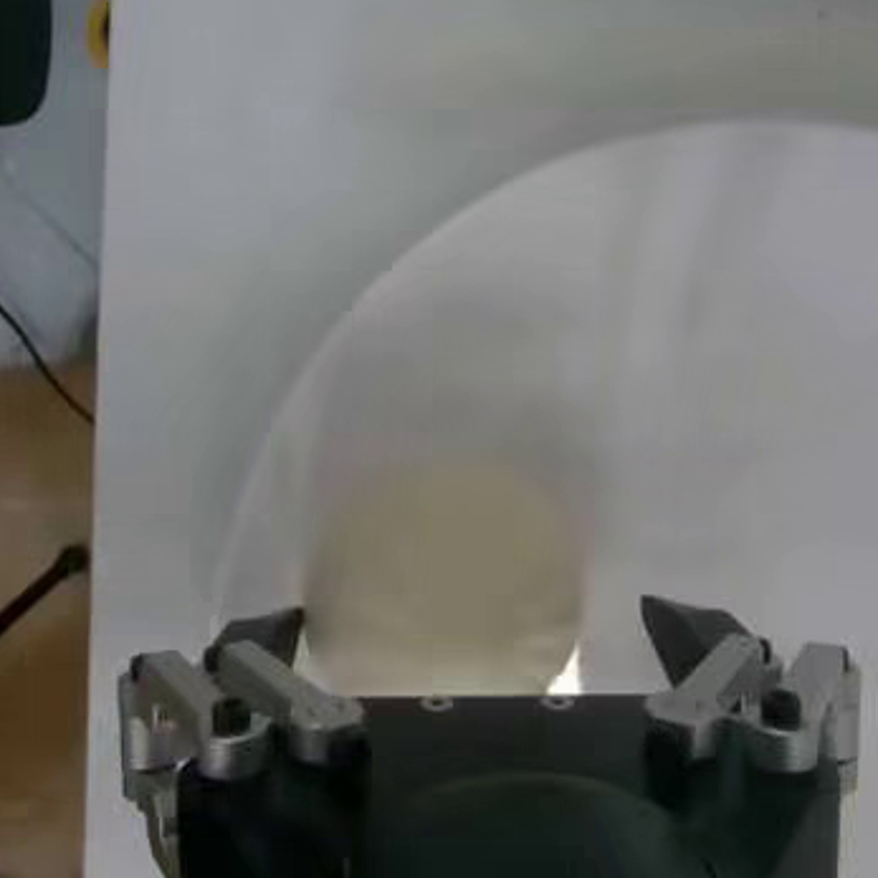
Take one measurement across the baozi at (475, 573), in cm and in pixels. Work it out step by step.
Physical span ≈ 7.9 cm
Edge pixels: (315, 573), (583, 573)
Apparent span = 583 - 315 = 268 px
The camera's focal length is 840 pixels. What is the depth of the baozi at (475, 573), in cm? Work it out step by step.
Distance = focal length × physical span / apparent span = 840 × 7.9 / 268 = 24.8 cm
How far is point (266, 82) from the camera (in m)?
0.251
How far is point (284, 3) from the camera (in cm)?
25.1
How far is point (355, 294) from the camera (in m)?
0.253
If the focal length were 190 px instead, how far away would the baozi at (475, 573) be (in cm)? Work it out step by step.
Distance = focal length × physical span / apparent span = 190 × 7.9 / 268 = 5.6 cm
